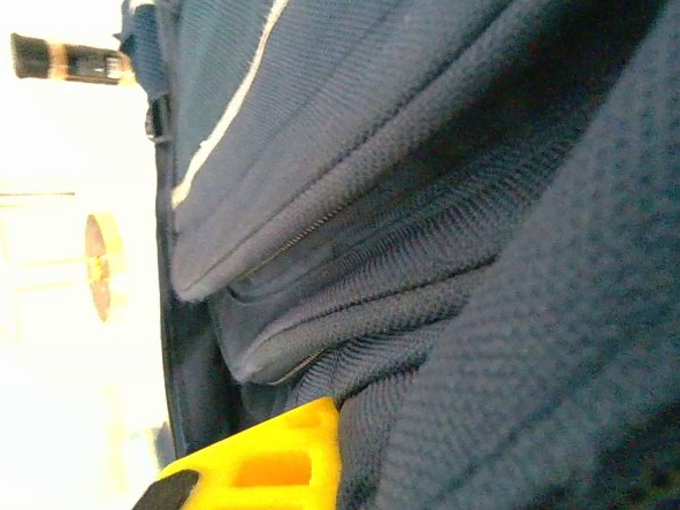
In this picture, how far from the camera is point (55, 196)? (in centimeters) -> 79.7 cm
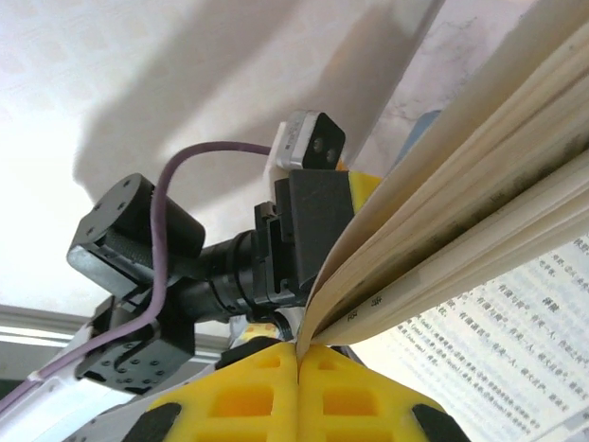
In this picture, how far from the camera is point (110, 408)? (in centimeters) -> 30.3 cm
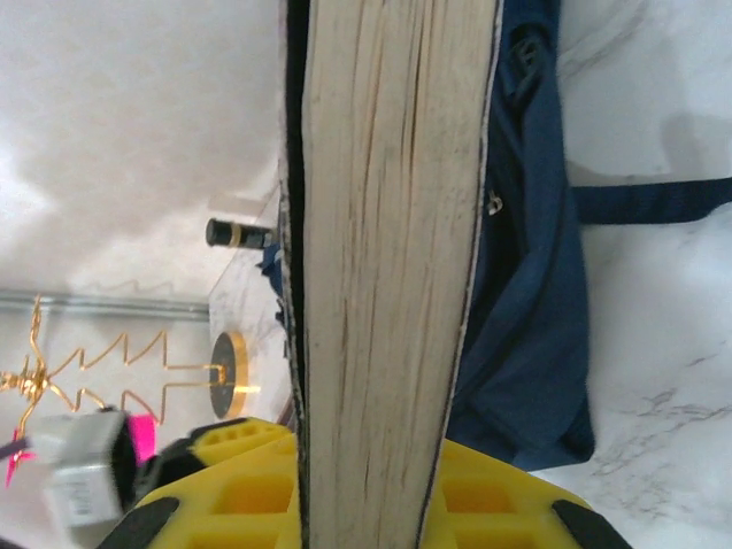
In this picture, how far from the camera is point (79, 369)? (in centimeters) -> 86.3 cm
